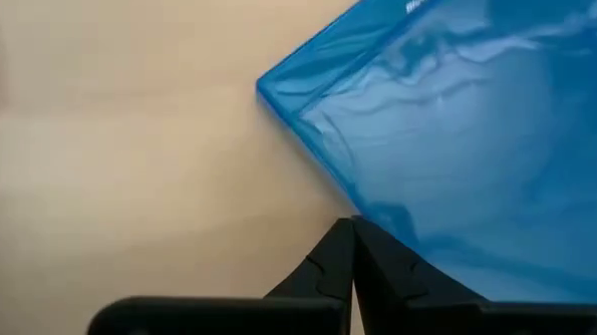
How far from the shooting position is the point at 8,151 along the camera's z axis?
4.05 inches

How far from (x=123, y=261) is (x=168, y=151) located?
1.53 inches

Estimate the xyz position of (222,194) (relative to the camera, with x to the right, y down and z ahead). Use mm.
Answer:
(-27, 9, 115)

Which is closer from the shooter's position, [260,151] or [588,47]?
[260,151]

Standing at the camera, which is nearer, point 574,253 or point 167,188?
point 167,188

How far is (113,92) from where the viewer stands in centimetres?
10.9

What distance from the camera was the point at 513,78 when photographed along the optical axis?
0.136 meters

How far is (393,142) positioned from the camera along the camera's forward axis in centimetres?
12.5

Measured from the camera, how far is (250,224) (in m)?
0.116

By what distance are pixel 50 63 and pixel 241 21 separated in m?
0.063

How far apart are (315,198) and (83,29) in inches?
3.75

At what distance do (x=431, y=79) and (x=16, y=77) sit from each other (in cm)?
14.3

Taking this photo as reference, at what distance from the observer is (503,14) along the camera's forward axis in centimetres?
13.5

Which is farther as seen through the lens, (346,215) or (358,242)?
(346,215)

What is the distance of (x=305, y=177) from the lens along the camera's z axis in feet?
0.394

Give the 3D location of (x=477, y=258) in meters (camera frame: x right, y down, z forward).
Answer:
(0.075, 0.038, 0.131)

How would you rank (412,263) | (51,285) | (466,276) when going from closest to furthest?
(412,263)
(51,285)
(466,276)

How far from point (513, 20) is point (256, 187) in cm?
12.9

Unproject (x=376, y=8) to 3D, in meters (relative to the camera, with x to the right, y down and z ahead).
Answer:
(0.030, -0.061, 0.125)

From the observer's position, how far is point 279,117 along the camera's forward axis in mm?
119

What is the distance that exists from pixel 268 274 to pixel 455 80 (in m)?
0.106

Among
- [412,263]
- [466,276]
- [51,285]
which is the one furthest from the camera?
[466,276]

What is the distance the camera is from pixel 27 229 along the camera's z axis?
0.103 meters
